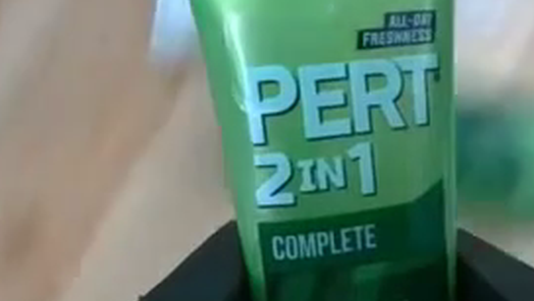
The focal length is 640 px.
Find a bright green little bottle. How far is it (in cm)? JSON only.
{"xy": [320, 2], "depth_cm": 7.6}
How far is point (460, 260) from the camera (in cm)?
9.2
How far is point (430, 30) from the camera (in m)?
0.08
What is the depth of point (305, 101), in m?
0.08
